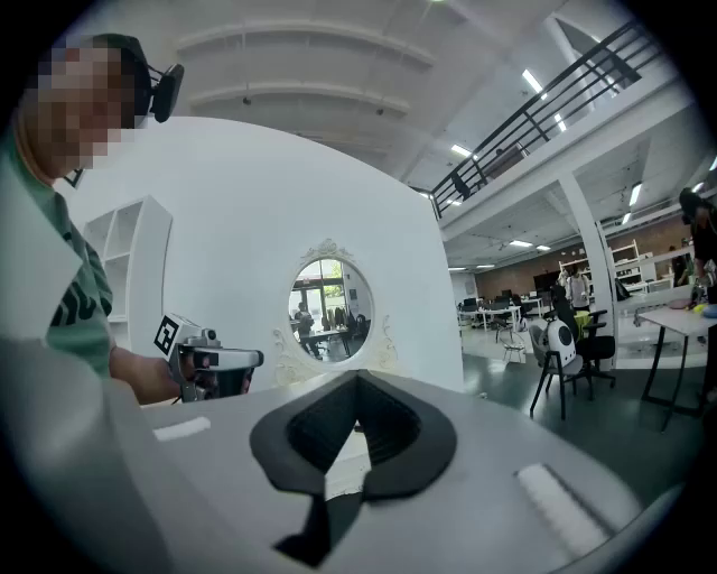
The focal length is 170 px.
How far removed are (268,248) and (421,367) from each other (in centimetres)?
111.2

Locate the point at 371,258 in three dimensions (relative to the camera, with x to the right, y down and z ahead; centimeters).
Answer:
(7.0, -16.0, 96.5)

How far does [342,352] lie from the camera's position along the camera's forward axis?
85.7 cm

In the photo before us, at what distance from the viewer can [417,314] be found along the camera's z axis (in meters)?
1.01

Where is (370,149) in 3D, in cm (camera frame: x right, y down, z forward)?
(28.4, -349.6, 364.7)

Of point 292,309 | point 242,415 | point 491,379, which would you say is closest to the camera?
point 242,415

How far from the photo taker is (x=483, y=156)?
2.06 metres

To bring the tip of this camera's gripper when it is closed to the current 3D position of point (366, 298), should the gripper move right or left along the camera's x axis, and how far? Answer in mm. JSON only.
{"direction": "right", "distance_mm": 50}

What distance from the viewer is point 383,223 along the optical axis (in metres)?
1.04

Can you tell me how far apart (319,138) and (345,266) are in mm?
4131

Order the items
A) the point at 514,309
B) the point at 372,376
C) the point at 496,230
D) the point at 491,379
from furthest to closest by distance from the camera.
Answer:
the point at 514,309 > the point at 496,230 > the point at 491,379 > the point at 372,376

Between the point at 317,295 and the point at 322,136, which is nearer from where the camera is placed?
the point at 317,295

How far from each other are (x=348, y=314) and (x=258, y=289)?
18.91 inches

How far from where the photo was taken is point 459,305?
5.17m

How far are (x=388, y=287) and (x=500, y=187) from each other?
2512mm

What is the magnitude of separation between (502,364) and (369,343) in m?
2.79

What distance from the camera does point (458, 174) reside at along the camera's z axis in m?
2.92

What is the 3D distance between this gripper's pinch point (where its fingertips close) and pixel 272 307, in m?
0.78

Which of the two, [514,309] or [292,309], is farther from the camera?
[514,309]

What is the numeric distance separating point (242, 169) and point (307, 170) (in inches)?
16.20

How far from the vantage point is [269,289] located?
770 millimetres

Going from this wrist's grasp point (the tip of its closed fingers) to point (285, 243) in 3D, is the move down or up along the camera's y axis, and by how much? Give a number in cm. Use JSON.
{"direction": "up", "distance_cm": 27.3}

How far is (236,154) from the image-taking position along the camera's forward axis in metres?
0.80

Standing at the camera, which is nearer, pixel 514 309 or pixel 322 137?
pixel 322 137

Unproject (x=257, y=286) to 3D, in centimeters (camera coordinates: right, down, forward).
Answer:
(-49.7, 0.1, 75.4)

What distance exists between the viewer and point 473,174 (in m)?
2.42

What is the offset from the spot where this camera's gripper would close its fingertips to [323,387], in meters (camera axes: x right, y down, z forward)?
(-0.013, 0.003, -0.022)
